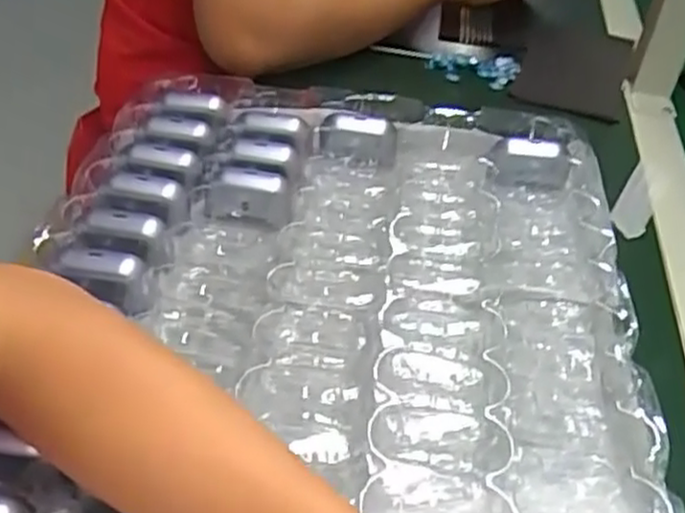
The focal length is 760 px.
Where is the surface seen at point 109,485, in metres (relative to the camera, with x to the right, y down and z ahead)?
(-0.090, 0.089, 0.296)

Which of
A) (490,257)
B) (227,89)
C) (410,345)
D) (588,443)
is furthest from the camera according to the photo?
(227,89)

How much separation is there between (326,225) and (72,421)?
0.273 metres

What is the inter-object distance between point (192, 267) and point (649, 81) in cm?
48.7

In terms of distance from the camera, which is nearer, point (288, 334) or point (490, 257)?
point (288, 334)

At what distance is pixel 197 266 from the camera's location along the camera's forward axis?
492 millimetres

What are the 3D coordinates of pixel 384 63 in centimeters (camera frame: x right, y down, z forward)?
(4.2, -19.2, 75.9)

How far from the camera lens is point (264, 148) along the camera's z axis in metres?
0.549

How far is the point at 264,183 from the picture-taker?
0.520 m

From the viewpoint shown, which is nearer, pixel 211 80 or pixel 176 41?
pixel 211 80

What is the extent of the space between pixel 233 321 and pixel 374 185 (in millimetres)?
182

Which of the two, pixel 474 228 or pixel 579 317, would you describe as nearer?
pixel 579 317

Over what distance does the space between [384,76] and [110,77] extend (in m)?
0.365

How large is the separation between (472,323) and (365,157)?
182 mm

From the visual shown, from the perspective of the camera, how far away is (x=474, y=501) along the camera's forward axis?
37.3cm

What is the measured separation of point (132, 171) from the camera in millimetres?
519

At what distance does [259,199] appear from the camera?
0.516m

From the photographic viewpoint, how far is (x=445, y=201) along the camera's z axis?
57.4cm

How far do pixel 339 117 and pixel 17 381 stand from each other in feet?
1.146

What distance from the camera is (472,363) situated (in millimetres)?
440

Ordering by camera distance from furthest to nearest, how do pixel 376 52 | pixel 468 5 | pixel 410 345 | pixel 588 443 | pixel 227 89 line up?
pixel 468 5 > pixel 376 52 > pixel 227 89 > pixel 410 345 > pixel 588 443

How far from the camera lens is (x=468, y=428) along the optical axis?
415 millimetres

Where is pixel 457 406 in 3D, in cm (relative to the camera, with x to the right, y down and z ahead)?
(6.4, 8.3, 42.3)
